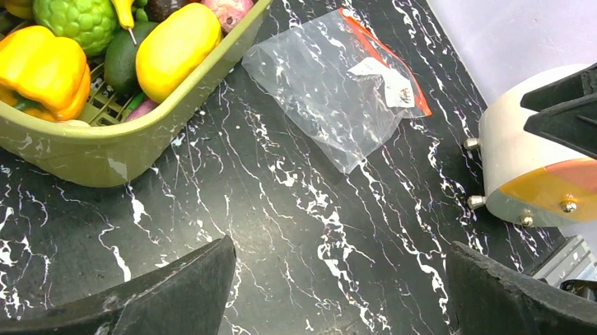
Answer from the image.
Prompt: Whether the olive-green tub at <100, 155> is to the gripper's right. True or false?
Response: false

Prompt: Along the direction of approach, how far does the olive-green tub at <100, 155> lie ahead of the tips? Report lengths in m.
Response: Approximately 0.138 meters.

